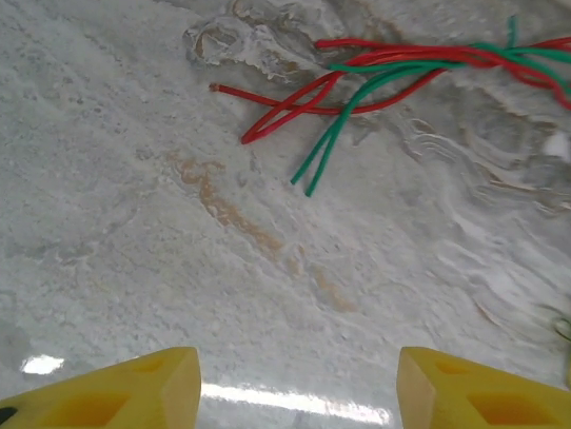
> If I'm looking through this camera, how far away is the spot at pixel <124, 164>? [centimeters] Just the number.
19.2
> How far does the spot at pixel <48, 141> lie from the point of view of this shot? [centimeters] Just the number.
18.5
> Distance of the spot at pixel <191, 45> relative to the spot at pixel <92, 303>? [centimeters] Just the number.
12.9
> Guess how far the spot at pixel <191, 45> is from the lens. [centimeters] Just the number.
19.7
> Work out how far the spot at pixel <277, 262> is from the camera's viewpoint. [centimeters] Just the number.
21.1
> Depth comparison between the spot at pixel <401, 80> and the spot at pixel <92, 303>: which is farther?
spot at pixel <401, 80>
> Where along the depth axis is the spot at pixel <460, 65>, counting from the camera? [centimeters] Just the number.
22.7
